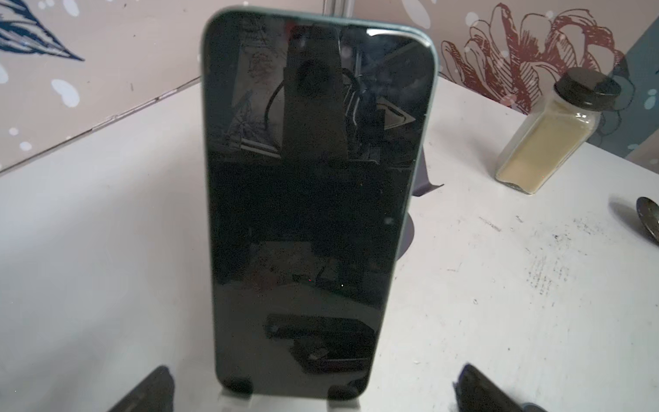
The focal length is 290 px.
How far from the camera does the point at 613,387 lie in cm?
21.3

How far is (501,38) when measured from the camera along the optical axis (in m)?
0.451

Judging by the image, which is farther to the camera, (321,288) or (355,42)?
(321,288)

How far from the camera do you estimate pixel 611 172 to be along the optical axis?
1.203ft

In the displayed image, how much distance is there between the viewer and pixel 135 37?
323mm

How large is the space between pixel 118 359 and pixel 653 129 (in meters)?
0.639

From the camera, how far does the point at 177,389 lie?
17.1 centimetres

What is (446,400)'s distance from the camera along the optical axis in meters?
0.191

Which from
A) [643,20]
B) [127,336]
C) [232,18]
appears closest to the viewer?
[232,18]

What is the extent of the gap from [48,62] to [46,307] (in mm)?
227

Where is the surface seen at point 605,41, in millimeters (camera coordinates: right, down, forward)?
(346, -193, 393)

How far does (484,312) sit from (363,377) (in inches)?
5.69

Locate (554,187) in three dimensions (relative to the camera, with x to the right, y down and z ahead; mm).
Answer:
(246, -19, 337)

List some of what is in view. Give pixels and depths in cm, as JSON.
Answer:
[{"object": "smartphone", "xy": [317, 200], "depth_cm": 10.4}, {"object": "black lid", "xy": [587, 90], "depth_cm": 24.7}]

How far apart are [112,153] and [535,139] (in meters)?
0.405

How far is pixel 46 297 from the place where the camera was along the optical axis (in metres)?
0.190

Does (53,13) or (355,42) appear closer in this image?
(355,42)

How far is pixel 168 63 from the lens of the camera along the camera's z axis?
1.200ft
